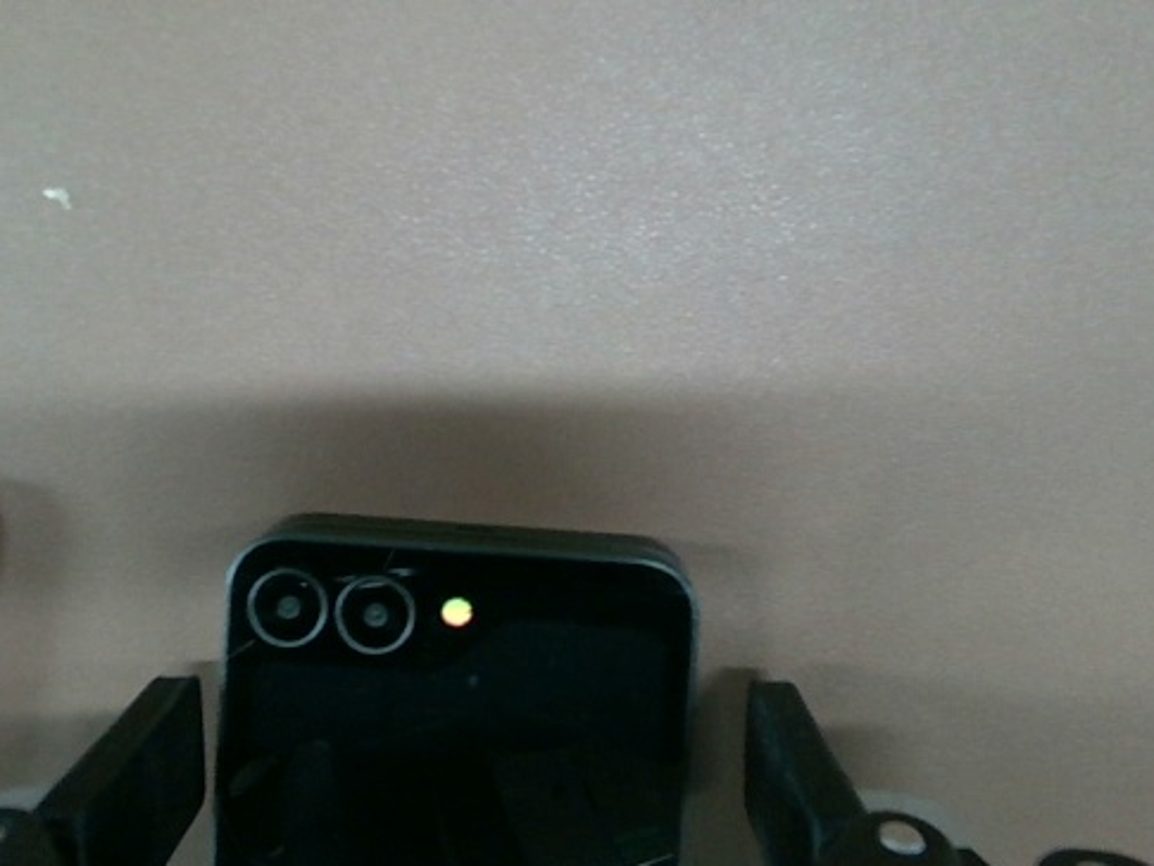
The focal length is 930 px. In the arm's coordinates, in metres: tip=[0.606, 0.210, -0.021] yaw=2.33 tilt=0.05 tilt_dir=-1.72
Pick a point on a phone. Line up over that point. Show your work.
Phone: pixel (458, 700)
Where the gripper would land: (477, 701)
Error right in the picture: about 0.000 m
Error up in the picture: about 0.012 m
Picture right, in the arm's axes = (cos(yaw), sin(yaw)) = (cos(2.33), sin(2.33)) = (-0.688, 0.725)
Picture up, in the arm's axes = (-sin(yaw), cos(yaw)) = (-0.725, -0.688)
Move = error right * picture right + error up * picture up = 0.000 * (-0.688, 0.725) + 0.012 * (-0.725, -0.688) = (-0.009, -0.008) m
Goal = tip + move = (0.606, 0.210) + (-0.009, -0.008) = (0.597, 0.202) m
Distance to move = sqrt((-0.009)^2 + (-0.008)^2) = 0.012 m
Already lined up (within 0.02 m)? 0.012 < 0.02, so yes
